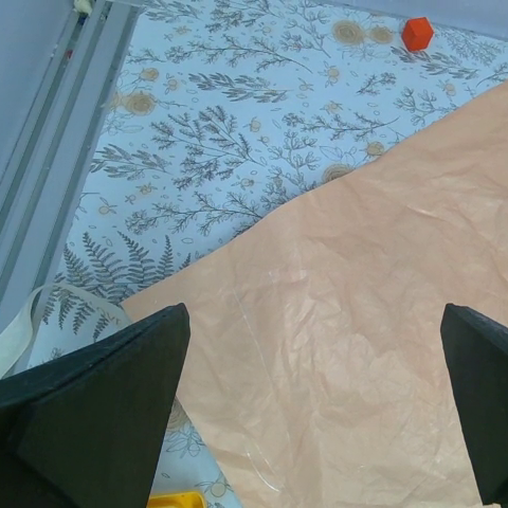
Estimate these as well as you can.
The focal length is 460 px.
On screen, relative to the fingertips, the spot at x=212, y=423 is lower.
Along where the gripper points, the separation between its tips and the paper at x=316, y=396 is 0.074 m.
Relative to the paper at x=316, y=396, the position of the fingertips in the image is higher.
